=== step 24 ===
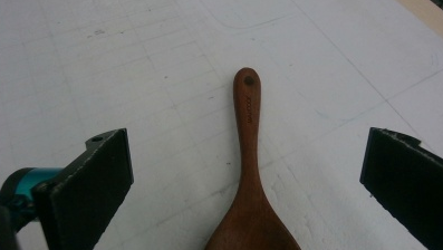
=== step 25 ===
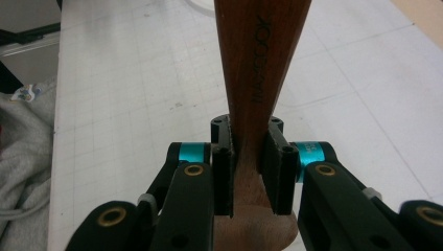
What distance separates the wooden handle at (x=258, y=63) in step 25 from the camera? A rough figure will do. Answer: 6 cm
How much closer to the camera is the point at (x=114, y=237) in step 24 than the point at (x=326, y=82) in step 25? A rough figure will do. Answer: 13 cm
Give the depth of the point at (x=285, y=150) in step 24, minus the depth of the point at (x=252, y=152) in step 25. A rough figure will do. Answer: 9 cm
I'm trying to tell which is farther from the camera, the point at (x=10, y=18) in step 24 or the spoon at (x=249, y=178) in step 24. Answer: The point at (x=10, y=18) in step 24
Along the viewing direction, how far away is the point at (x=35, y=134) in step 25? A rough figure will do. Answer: 36 cm
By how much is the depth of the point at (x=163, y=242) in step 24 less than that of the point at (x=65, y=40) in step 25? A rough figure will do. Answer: 21 cm
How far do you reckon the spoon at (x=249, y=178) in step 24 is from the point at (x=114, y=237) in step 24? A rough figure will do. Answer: 9 cm
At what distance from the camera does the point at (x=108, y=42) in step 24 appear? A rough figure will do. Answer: 22 cm
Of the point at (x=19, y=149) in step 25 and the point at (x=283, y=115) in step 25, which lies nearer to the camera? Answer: The point at (x=283, y=115) in step 25
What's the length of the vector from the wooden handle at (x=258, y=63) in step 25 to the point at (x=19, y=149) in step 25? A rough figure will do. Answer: 41 cm
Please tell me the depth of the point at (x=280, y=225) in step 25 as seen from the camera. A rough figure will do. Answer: 11 cm
